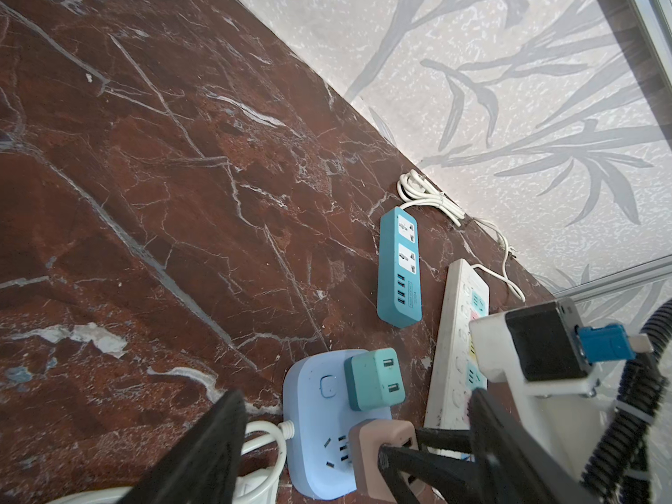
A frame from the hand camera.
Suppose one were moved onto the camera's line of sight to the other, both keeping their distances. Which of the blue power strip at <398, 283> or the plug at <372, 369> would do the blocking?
the plug
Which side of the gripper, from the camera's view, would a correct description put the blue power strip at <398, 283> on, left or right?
right
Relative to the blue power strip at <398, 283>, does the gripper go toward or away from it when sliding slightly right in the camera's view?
toward
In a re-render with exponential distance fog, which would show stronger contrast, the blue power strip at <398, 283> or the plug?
the plug
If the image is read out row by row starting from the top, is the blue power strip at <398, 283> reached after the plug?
no
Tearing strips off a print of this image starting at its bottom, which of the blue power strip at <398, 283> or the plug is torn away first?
the plug
